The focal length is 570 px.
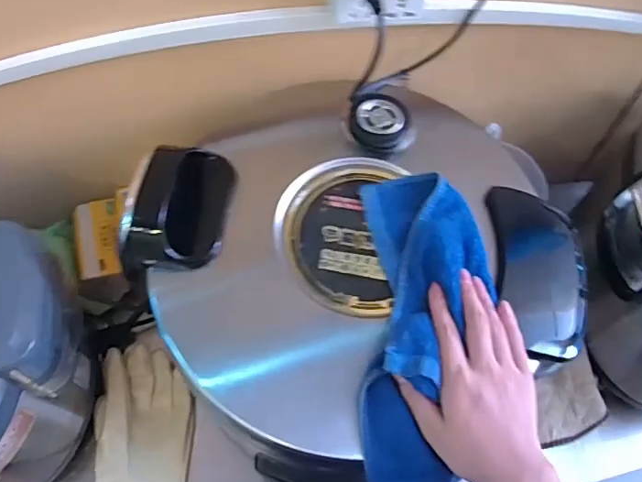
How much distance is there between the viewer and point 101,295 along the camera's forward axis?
762 mm

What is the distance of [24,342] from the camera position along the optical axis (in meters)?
0.46

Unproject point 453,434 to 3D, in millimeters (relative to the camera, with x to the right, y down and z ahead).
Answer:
(104, 142, 402)

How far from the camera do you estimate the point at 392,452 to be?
426 mm

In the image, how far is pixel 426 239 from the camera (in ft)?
1.62

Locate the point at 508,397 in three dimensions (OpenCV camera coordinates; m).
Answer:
(0.148, 0.115, 0.409)

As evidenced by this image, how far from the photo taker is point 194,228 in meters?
0.55

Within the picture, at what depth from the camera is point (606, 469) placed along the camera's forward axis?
115.0cm

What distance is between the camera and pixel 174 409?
0.73 meters

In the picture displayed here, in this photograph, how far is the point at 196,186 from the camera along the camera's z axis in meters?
0.56

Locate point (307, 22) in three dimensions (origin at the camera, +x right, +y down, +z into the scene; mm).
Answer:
(-6, -211, 520)

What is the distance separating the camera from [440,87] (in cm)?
70.9
